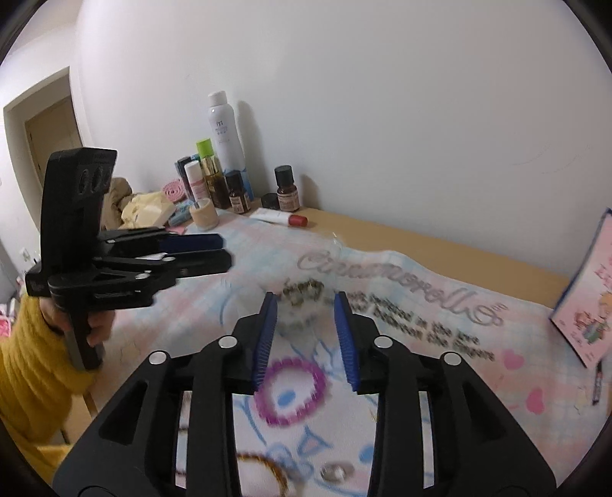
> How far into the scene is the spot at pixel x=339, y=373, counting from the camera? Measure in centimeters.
approx. 18.0cm
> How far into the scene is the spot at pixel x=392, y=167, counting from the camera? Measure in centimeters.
approx. 32.3cm
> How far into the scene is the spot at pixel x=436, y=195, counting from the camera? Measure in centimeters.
approx. 30.4cm
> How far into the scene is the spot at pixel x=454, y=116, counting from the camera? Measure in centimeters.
approx. 22.7cm
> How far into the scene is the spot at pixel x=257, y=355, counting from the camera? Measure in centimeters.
approx. 7.3cm
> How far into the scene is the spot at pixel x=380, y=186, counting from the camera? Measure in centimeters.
approx. 35.2cm
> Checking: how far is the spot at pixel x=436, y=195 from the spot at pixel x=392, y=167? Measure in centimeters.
approx. 7.9cm
